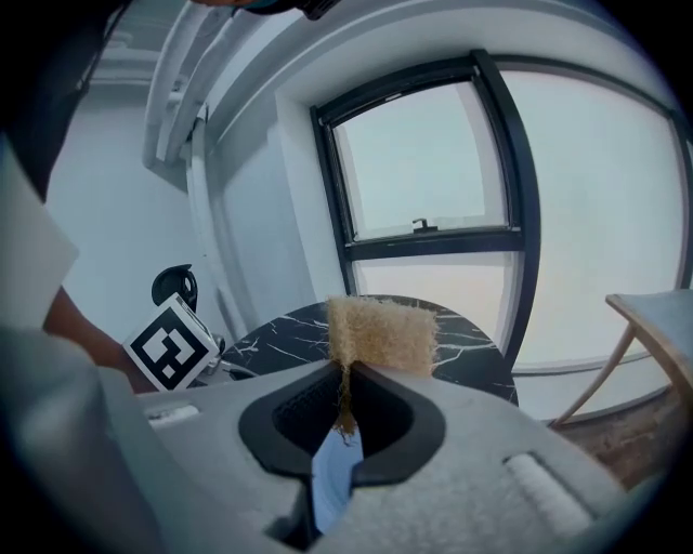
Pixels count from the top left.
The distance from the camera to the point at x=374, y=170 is 30.7 inches.
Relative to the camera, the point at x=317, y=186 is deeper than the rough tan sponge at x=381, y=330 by 26.6 inches.
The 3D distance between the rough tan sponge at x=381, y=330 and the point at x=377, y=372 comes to 1.1 inches.
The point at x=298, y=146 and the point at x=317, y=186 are 8.9 inches apart.
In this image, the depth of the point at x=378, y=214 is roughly 34.2 inches.
